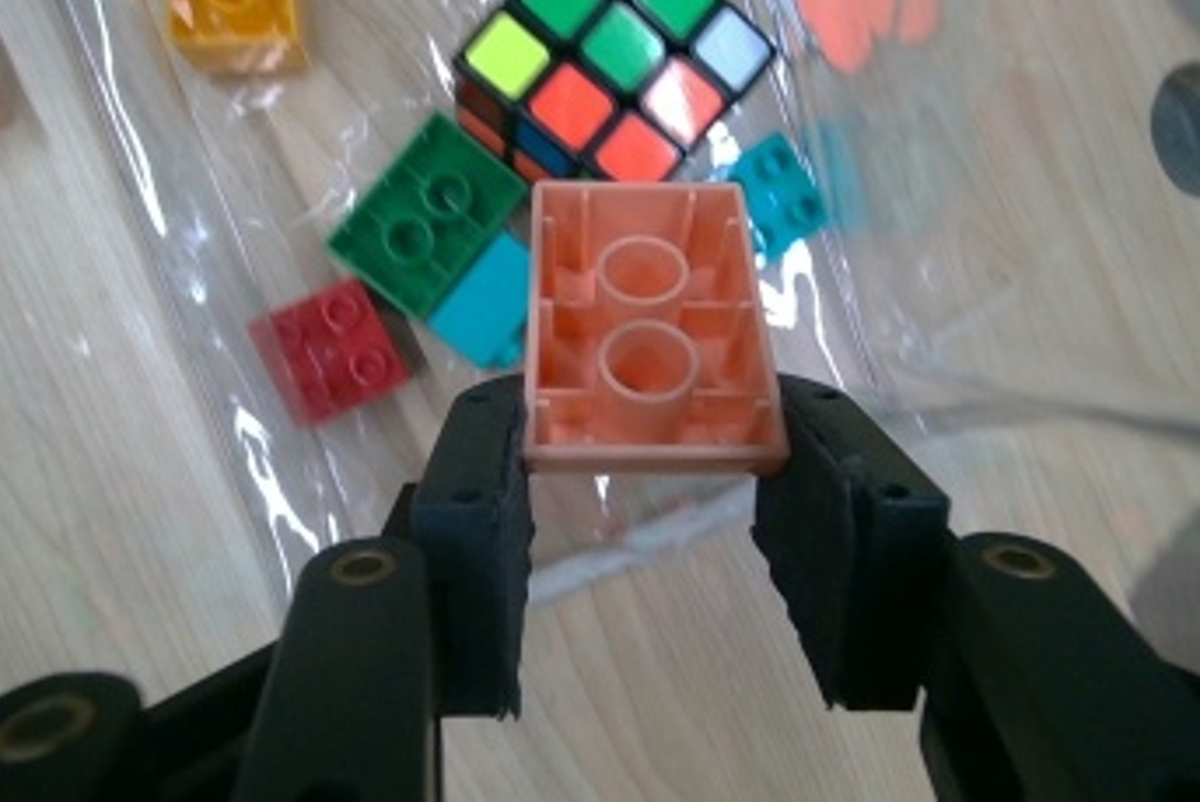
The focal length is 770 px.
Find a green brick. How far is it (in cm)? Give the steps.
Position in the image: (425, 215)
Opposite edges: (375, 284), (485, 153)
Apparent size = sqrt((485 - 375)^2 + (284 - 153)^2) = 171 px
Actual size ≈ 4.6 cm
Distance from the camera = focal length * actual size / apparent size = 770 * 4.6 / 171 = 20.7 cm
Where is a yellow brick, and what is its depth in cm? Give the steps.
Position in the image: (236, 5)
Opposite edges: (166, 19), (299, 19)
Apparent size = 299 - 166 = 133 px
Actual size ≈ 3.3 cm
Distance from the camera = focal length * actual size / apparent size = 770 * 3.3 / 133 = 19.1 cm
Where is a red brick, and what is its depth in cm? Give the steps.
Position in the image: (334, 344)
Opposite edges: (273, 381), (386, 325)
Apparent size = sqrt((386 - 273)^2 + (381 - 325)^2) = 126 px
Actual size ≈ 3.3 cm
Distance from the camera = focal length * actual size / apparent size = 770 * 3.3 / 126 = 20.2 cm
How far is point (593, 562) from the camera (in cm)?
23.0
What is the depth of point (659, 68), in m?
0.177
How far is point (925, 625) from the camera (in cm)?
7.3
